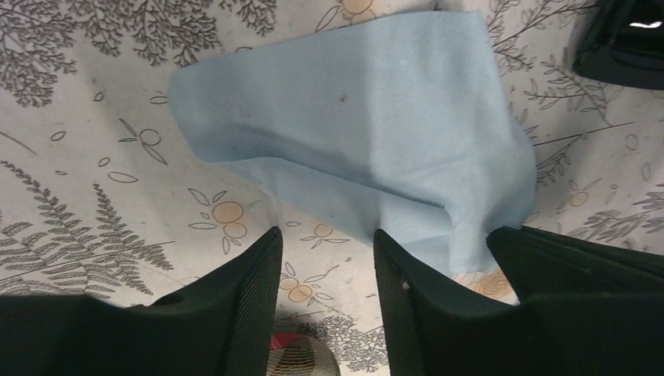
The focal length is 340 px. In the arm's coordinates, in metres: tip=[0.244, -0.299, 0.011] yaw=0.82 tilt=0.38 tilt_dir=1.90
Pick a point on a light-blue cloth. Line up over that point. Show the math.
Light-blue cloth: at (351, 115)
Where the gripper would land: (326, 227)
Offset right in the image: about 0.010 m
Offset up in the image: about 0.052 m
Image right, in the arm's axes = (cos(yaw), sin(yaw)) = (cos(0.82), sin(0.82)) = (0.682, 0.731)
Image up, in the arm's axes = (-sin(yaw), cos(yaw)) = (-0.731, 0.682)
Move = offset right * image right + offset up * image up = 0.010 * (0.682, 0.731) + 0.052 * (-0.731, 0.682) = (-0.031, 0.043) m
Goal = tip + move = (0.244, -0.299) + (-0.031, 0.043) = (0.213, -0.256) m
Length of the move = sqrt((-0.031)^2 + 0.043^2) = 0.053 m
Lined up already (within 0.02 m)? 0.053 >= 0.02, so no
